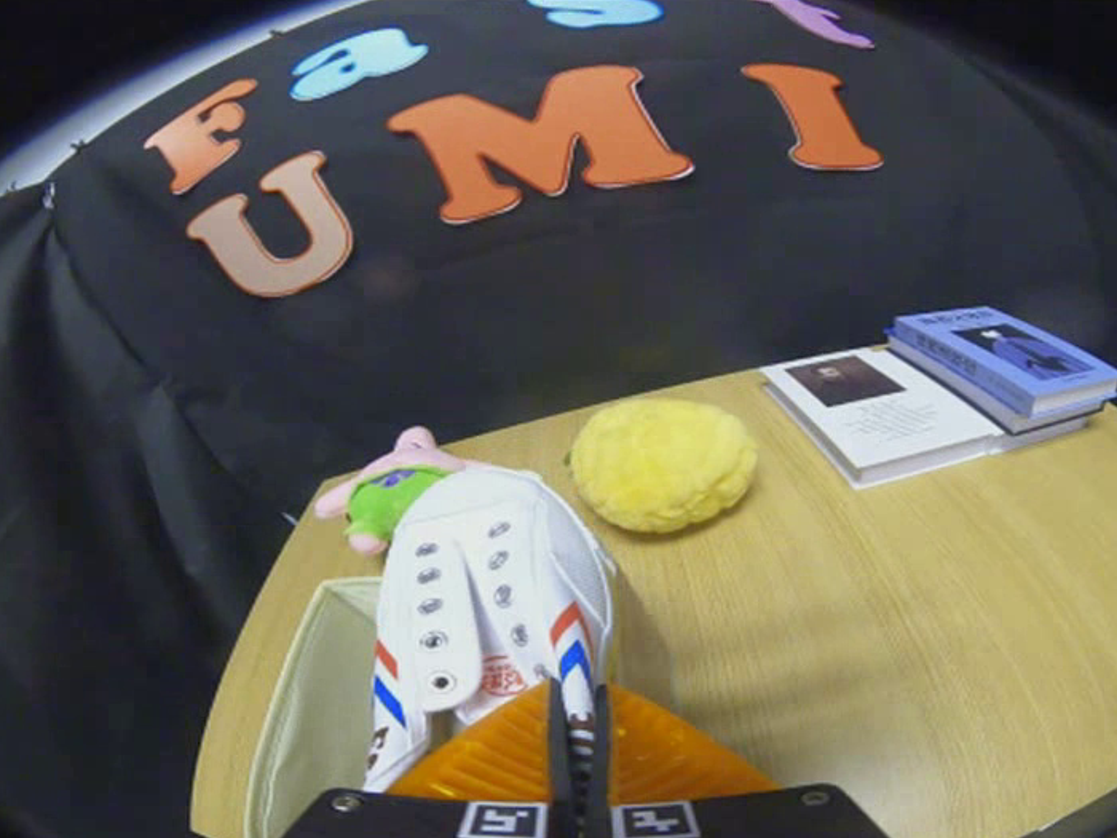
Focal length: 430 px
[request] Does the yellow plush measure wider than 70 mm across? Answer yes or no.
[reply] Yes.
[request] What is the depth value of the white book at (883,417) in mm? Leave out the unit.
[reply] 347
[request] What's the length of the vector from the yellow plush at (664,457) to the white book at (883,417) in mm? Leave out the unit.
[reply] 239
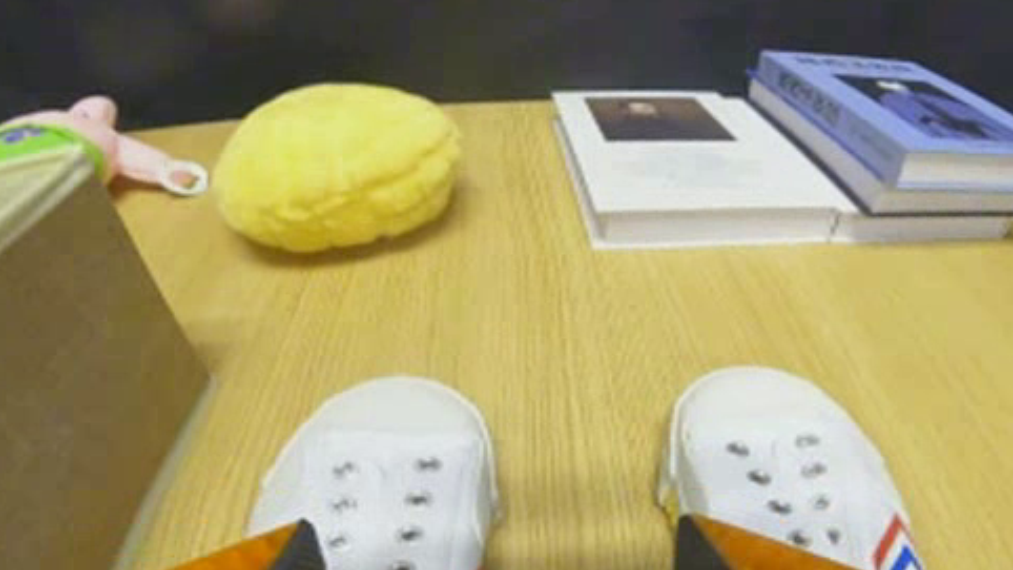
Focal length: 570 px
[request] Does the yellow round plush measure wider than 120 mm across? Answer yes or no.
[reply] No.
[request] What is the depth value of the white shoe at (772,467) in mm? Leave out the unit.
[reply] 155
[request] What's the length of the vector from the white book at (688,173) to the white shoe at (772,467) in mm? Leave out the unit.
[reply] 222
